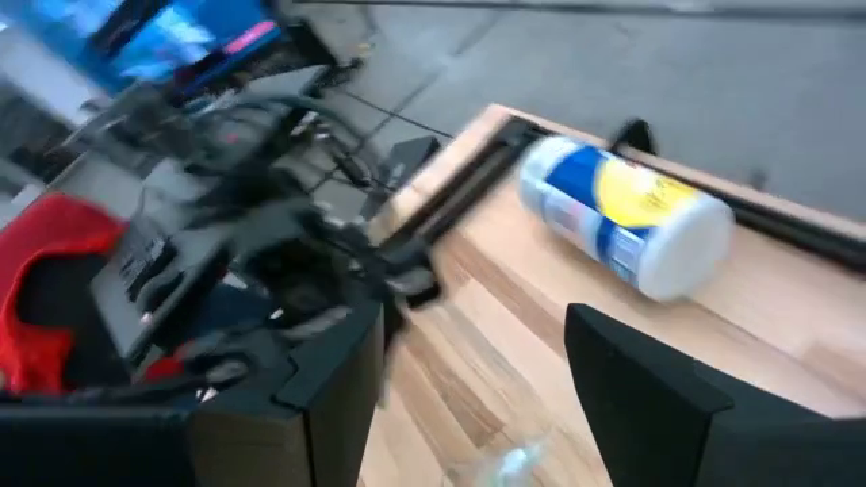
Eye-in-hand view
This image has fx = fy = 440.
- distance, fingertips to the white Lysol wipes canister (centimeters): 33
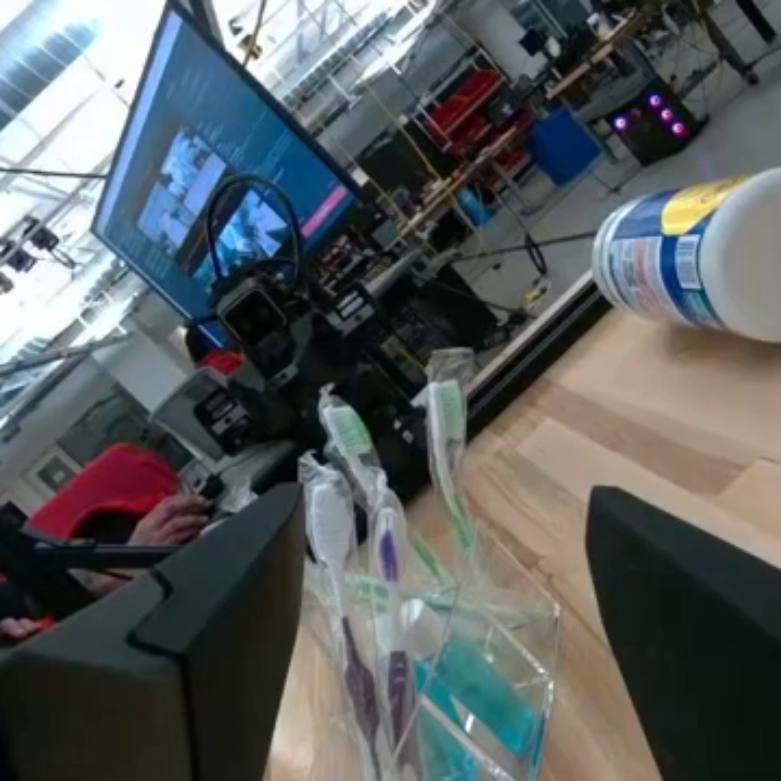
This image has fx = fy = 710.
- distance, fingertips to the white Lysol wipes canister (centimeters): 39
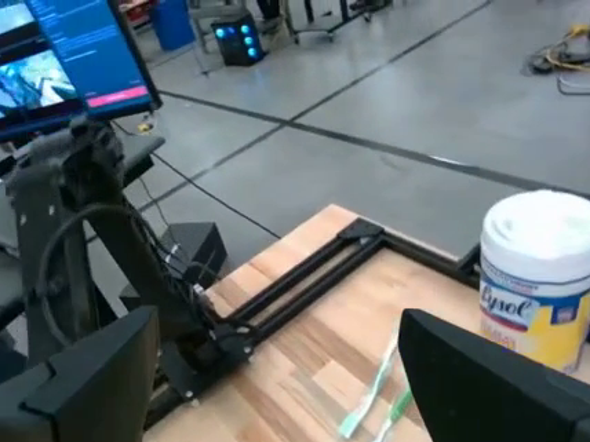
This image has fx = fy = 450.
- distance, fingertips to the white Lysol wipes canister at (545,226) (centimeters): 43
